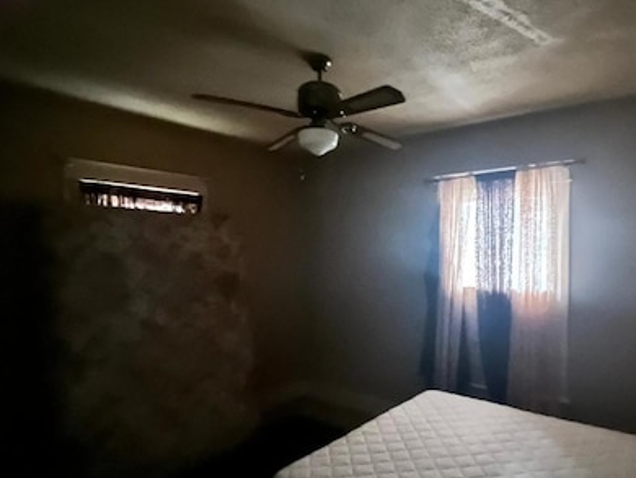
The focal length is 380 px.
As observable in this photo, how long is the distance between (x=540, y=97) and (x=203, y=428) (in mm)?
3093

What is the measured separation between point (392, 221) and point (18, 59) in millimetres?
2451

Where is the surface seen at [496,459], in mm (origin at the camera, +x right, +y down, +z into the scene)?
(802, 983, 1486)

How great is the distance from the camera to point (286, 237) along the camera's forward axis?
3.92m

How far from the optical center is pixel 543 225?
2.34 m

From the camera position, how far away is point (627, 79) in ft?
6.01

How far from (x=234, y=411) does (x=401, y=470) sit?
5.46ft

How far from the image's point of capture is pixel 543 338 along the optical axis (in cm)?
230

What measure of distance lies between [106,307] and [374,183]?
7.19 feet

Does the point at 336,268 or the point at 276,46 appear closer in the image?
the point at 276,46

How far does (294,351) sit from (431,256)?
1.77 m

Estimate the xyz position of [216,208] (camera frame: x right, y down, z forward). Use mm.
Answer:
(-804, -247, 3482)

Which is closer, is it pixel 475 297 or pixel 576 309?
pixel 576 309

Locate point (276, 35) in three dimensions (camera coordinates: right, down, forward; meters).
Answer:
(-0.14, -0.86, 1.72)

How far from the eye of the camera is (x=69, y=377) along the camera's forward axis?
2353 millimetres

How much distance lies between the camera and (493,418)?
1866 millimetres

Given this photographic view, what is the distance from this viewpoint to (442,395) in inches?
89.1

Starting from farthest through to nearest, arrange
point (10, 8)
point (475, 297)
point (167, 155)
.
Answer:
point (167, 155) > point (475, 297) > point (10, 8)

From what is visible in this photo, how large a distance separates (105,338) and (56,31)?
1.58 m

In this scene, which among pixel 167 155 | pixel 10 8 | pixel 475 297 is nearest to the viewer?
pixel 10 8

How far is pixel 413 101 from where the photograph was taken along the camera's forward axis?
2.42 metres

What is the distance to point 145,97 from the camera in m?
2.65

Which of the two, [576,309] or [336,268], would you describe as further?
[336,268]
